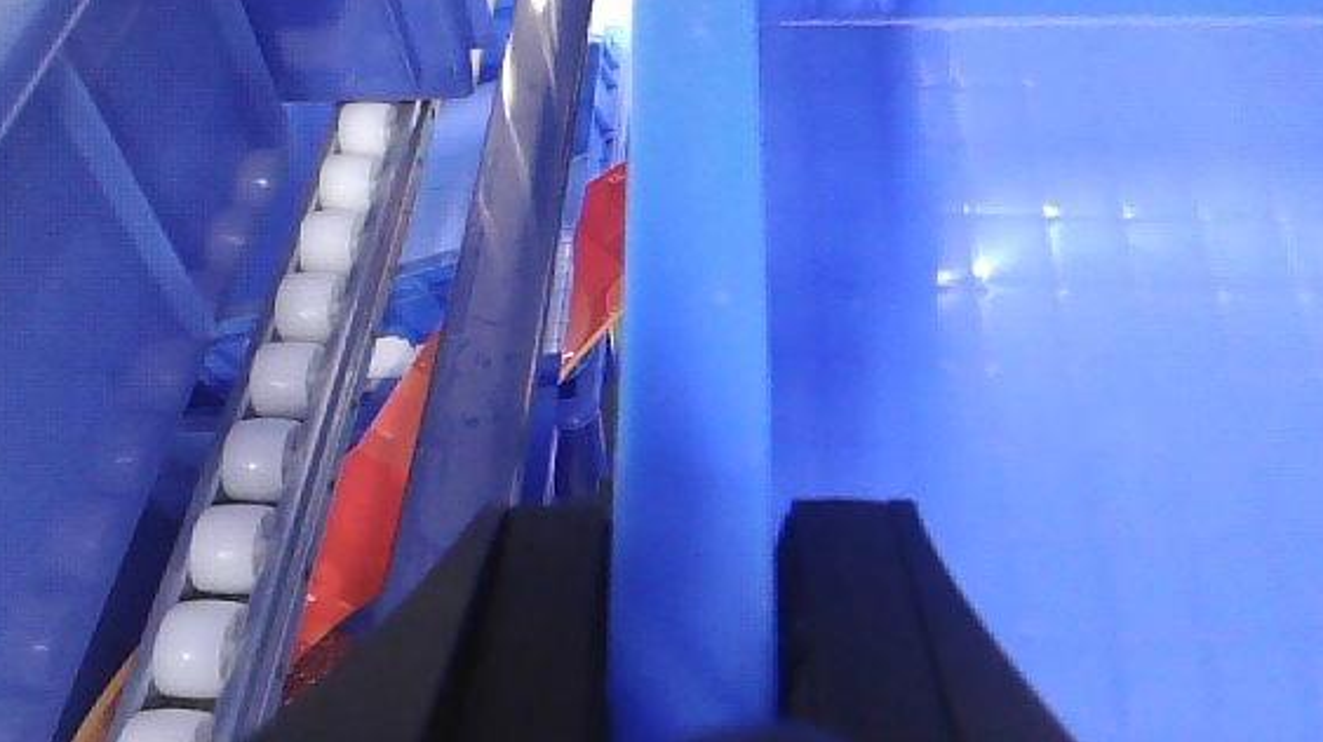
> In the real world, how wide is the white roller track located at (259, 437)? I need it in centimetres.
roughly 2.4 centimeters
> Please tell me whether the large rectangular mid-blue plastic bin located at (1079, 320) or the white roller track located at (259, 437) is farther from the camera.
It would be the white roller track.
